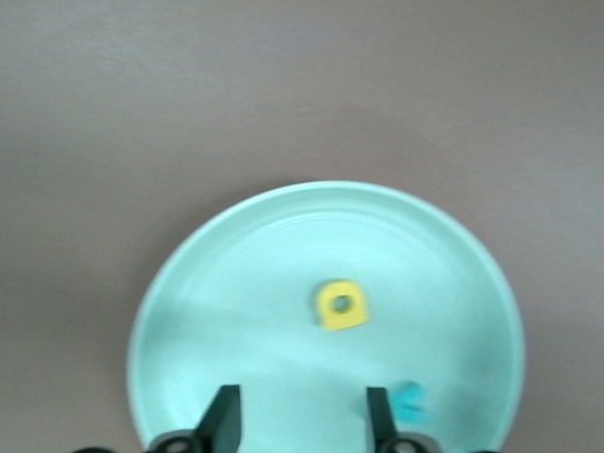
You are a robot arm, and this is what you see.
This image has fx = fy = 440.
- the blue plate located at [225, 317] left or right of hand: left
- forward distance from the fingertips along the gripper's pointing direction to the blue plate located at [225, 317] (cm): 7
